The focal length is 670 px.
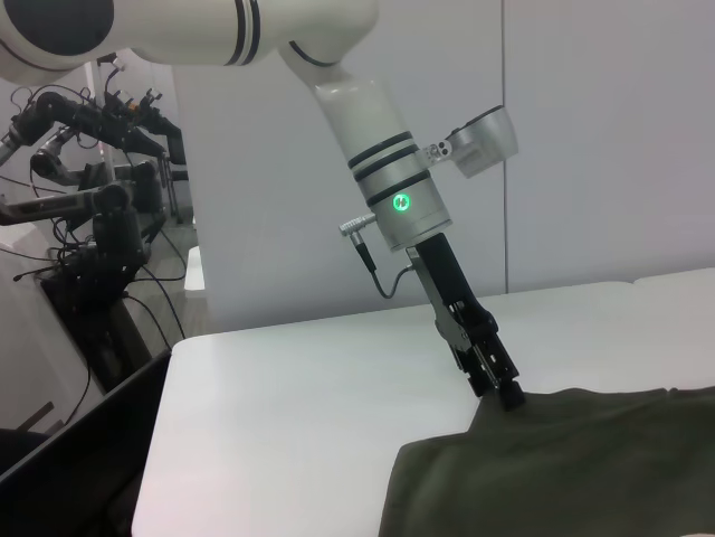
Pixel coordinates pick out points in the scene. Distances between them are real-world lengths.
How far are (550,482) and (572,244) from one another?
507 mm

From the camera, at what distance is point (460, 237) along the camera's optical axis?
2.922 ft

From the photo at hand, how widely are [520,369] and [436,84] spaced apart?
1.202ft

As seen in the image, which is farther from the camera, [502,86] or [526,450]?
[502,86]

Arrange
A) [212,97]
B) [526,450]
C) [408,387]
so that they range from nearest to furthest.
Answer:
[526,450]
[408,387]
[212,97]

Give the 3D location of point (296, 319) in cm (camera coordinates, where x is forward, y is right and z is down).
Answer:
(89.0, -8.8, 6.4)

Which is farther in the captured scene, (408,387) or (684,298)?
(684,298)

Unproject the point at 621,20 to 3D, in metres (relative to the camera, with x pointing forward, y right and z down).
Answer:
(0.860, 0.325, -0.315)

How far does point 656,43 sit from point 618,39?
0.055 meters

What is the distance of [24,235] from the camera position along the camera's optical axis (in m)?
1.735

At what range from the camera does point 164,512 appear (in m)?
0.505

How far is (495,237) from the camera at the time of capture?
90.0 cm

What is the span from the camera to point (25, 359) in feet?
5.432

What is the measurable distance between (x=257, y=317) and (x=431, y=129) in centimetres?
32.7

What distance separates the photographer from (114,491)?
2.327 ft

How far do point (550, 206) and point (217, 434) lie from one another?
20.99 inches

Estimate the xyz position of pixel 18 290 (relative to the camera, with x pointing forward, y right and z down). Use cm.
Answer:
(163.4, -82.5, 4.6)

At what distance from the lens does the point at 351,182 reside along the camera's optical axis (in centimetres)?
83.9

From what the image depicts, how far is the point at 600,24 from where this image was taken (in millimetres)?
854

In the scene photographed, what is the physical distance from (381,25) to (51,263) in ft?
4.141

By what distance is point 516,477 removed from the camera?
0.488 meters

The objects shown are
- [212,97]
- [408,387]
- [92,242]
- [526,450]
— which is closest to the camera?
[526,450]

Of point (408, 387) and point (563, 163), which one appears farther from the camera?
point (563, 163)
